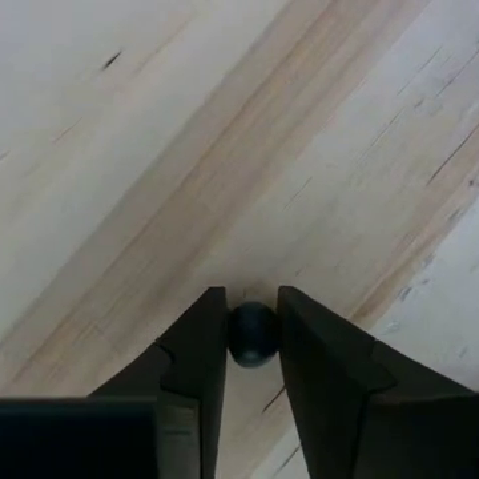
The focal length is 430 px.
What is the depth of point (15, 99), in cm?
11.1
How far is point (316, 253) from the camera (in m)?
0.109
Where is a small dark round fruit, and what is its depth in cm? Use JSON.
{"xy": [254, 321], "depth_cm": 9.9}
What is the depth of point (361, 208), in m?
0.110
